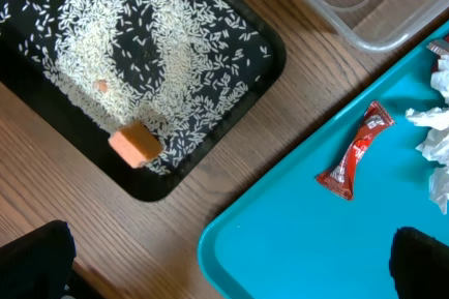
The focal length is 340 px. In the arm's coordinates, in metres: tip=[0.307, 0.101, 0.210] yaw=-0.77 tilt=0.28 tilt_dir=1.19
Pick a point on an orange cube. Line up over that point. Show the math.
Orange cube: pixel (133, 142)
Going straight down, the gripper lands at: (257, 110)
Error right in the picture ≈ -0.104 m
Error up in the picture ≈ -0.024 m
Picture right, in the arm's axes = (cos(yaw), sin(yaw)) = (cos(-0.77), sin(-0.77)) = (0.718, -0.696)
Picture up, in the arm's axes = (-sin(yaw), cos(yaw)) = (0.696, 0.718)
Move = error right × picture right + error up × picture up = -0.104 × (0.718, -0.696) + (-0.024) × (0.696, 0.718) = (-0.091, 0.055) m
New position = tip + move = (0.307, 0.101) + (-0.091, 0.055) = (0.216, 0.156) m
Distance to move = √((-0.091)² + 0.055²) = 0.106 m
Already lined up (within 0.02 m)? 0.106 ≥ 0.02, so no
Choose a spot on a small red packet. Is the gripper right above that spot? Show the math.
Small red packet: pixel (336, 180)
Going straight down, the gripper lands at: (257, 110)
Error right in the picture ≈ 0.071 m
Error up in the picture ≈ -0.055 m
Picture right, in the arm's axes = (cos(yaw), sin(yaw)) = (cos(-0.77), sin(-0.77)) = (0.718, -0.696)
Picture up, in the arm's axes = (-sin(yaw), cos(yaw)) = (0.696, 0.718)
Move = error right × picture right + error up × picture up = 0.071 × (0.718, -0.696) + (-0.055) × (0.696, 0.718) = (0.013, -0.089) m
New position = tip + move = (0.307, 0.101) + (0.013, -0.089) = (0.320, 0.012) m
Distance to move = √(0.013² + (-0.089)²) = 0.090 m
Lined up (within 0.02 m)? 0.090 ≥ 0.02, so no
